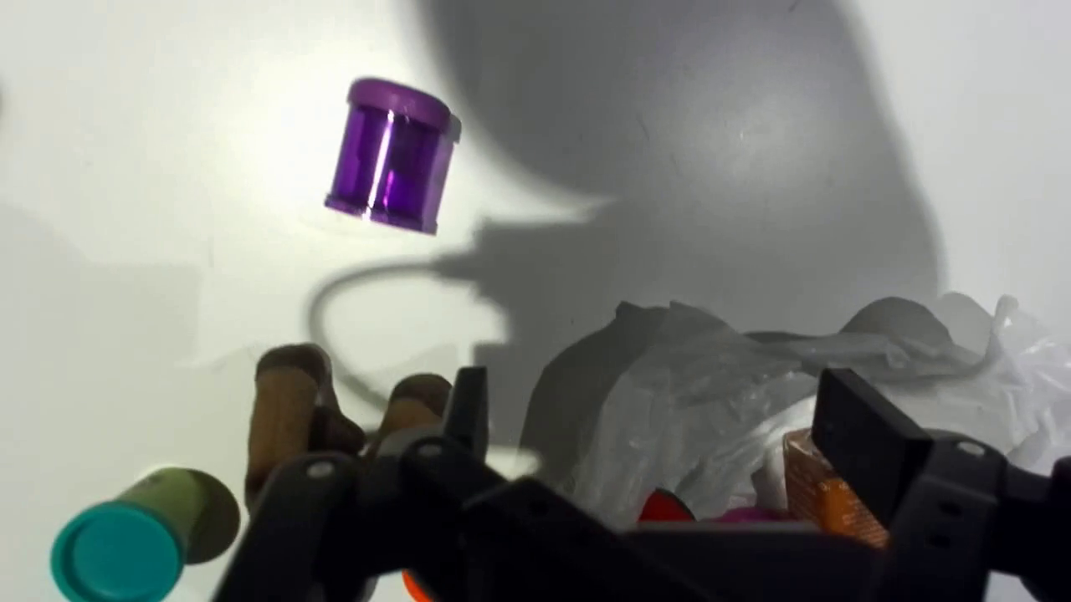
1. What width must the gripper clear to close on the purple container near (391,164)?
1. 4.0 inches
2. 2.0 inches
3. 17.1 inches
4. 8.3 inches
2. 2.0 inches
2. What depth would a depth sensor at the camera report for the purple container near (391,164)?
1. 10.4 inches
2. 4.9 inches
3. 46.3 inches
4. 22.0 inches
1. 10.4 inches
